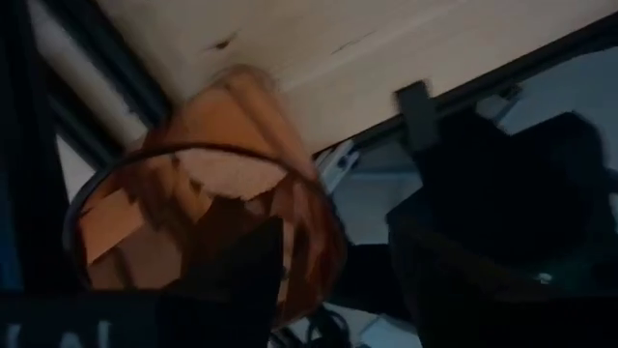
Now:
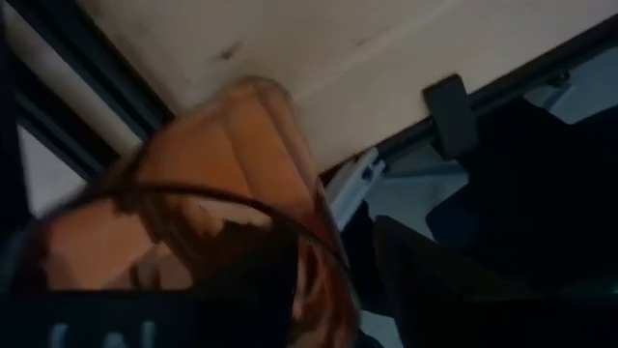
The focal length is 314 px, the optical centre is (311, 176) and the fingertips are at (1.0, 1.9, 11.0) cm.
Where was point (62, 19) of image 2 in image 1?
out of view
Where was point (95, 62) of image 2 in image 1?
[97, 39]
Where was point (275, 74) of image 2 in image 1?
[265, 66]
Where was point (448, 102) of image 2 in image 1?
[417, 103]
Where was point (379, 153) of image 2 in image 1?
[354, 144]
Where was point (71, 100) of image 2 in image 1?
[69, 73]
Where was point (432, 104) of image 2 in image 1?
[402, 104]
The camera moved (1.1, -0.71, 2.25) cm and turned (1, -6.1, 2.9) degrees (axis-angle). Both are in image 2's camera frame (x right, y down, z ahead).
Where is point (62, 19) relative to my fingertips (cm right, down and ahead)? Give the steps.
Match in image 1: out of view, so can't triangulate
Depth ≈ 16.1 cm
Right of the camera ≈ -12.9 cm
Down from the camera ≈ -8.2 cm
Offset = (right, down, depth) − fingertips = (-12.9, -8.2, 16.1) − (1.0, 1.9, 11.0) = (-13.9, -10.1, 5.1) cm
Between the fingers? no
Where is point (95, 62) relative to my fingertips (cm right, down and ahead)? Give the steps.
Match in image 1: (97, 39)
Lens distortion: small
With the camera's turn undone = (97, 39) rotated by (-1, 6.1, -2.9) degrees = (138, 63)
Disparity in x = 138 − 95 = 43 px
Pixels from centre = 138 − 311 = -173 px
Depth = (focal length × move right − pixels from centre × move ahead) ÷ disparity = (314 × 1.1 − (-173) × 2.25) ÷ 43 = (345.4 − (-389.25)) ÷ 43 = 734.65 ÷ 43 = 17.1 cm
Right of the camera ≈ -11.9 cm
Down from the camera ≈ -6.3 cm
Offset = (right, down, depth) − fingertips = (-11.9, -6.3, 17.1) − (1.0, 1.9, 11.0) = (-12.9, -8.2, 6.1) cm
Between the fingers? no
